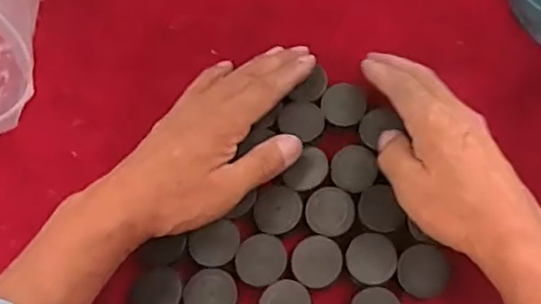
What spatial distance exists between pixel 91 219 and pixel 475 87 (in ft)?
0.922

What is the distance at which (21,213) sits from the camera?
0.448 meters

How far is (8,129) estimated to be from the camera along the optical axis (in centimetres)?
48.3

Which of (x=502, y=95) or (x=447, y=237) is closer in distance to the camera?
(x=447, y=237)

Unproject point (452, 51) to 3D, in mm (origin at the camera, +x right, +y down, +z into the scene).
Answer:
(141, -77, 463)

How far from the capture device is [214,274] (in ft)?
1.340

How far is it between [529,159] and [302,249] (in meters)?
0.171

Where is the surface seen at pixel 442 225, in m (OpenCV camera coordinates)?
(0.099, 0.042, 0.347)

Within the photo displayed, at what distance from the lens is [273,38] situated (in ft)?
1.575

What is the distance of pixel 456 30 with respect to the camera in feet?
1.532

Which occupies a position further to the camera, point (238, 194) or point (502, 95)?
point (502, 95)

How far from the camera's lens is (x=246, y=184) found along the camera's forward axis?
0.400 meters

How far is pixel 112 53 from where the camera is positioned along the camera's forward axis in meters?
0.503

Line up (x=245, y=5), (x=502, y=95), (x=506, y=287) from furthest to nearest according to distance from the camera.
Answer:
(x=245, y=5) → (x=502, y=95) → (x=506, y=287)

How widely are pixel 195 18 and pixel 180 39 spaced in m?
0.022

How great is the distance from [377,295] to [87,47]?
29.8 cm

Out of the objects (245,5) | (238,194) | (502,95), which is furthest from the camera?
(245,5)

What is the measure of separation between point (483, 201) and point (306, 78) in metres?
0.159

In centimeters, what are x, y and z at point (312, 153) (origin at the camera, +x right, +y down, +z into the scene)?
(3.0, 0.1, 43.1)

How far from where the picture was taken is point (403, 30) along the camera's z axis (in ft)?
1.561

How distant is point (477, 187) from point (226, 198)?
153 millimetres

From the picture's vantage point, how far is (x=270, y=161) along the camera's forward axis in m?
0.410

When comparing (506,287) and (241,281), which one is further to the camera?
(241,281)
